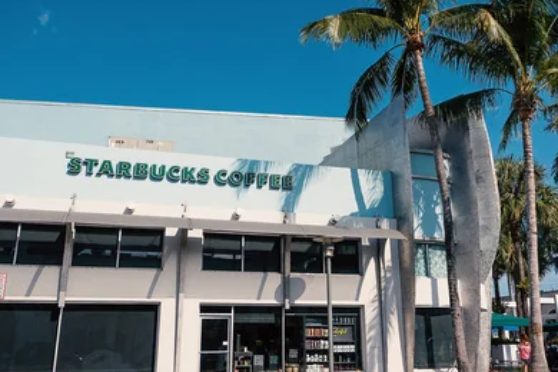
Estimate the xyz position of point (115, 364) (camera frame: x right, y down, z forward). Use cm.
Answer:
(-419, 457, 1473)

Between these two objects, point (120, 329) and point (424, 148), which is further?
point (424, 148)

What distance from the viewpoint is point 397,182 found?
18.4 meters

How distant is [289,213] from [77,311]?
643 centimetres

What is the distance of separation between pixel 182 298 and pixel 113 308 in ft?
5.86

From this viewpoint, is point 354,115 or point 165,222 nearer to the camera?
point 165,222

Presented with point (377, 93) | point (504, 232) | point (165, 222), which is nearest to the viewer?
point (165, 222)

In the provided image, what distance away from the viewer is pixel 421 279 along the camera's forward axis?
17.4 meters

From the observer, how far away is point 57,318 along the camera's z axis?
14636 millimetres

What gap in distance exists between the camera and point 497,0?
54.3 ft

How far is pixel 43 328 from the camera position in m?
14.5

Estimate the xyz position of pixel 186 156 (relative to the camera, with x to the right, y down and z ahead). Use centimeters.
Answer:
(-269, -86, 1659)

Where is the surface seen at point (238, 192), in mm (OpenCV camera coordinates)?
(-1211, 188, 16905)

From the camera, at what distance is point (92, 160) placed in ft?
51.4

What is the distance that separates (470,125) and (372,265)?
583 centimetres

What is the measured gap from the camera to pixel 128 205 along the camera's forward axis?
15.4 metres

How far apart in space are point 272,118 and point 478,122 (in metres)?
9.82

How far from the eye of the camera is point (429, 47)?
17.3m

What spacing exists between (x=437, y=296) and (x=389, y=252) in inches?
80.2

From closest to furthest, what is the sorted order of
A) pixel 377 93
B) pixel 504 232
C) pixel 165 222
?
pixel 165 222, pixel 377 93, pixel 504 232

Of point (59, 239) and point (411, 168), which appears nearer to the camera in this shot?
point (59, 239)

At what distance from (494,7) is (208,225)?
1060 cm

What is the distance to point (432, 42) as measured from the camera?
56.5ft
